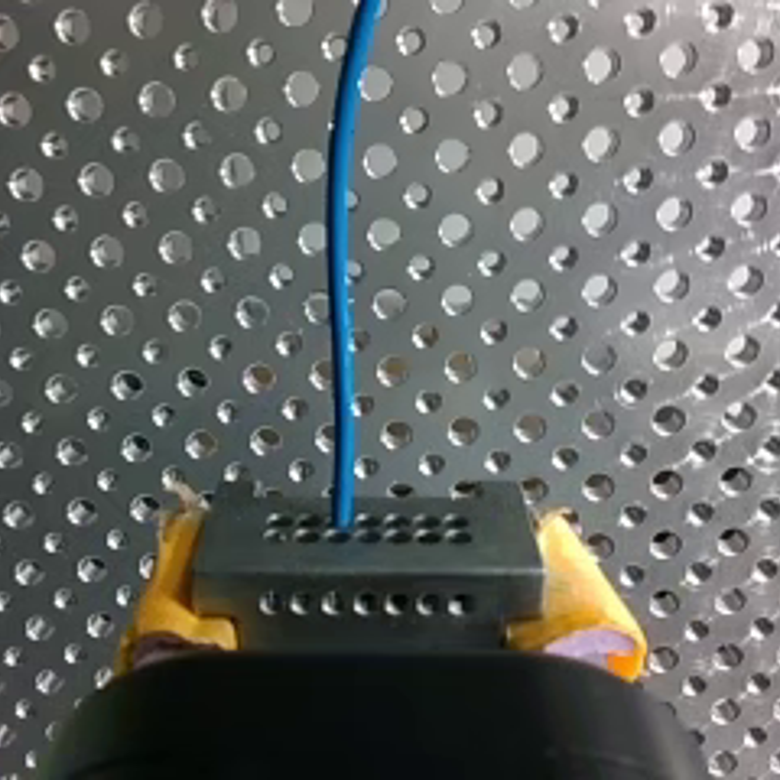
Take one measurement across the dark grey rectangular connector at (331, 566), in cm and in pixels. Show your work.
True span ≈ 4.0 cm
Edge pixels: (196, 568), (540, 564)
Apparent span = √((540 - 196)² + (568 - 564)²) = 344 px
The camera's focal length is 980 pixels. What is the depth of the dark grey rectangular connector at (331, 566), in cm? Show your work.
Depth = focal length · true span / apparent span = 980 · 4.0 / 344 = 11.4 cm
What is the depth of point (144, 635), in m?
0.11
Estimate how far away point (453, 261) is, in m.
0.28
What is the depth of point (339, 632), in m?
0.12
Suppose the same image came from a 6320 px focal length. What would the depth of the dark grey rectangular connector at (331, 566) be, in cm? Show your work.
Depth = focal length · true span / apparent span = 6320 · 4.0 / 344 = 73.5 cm
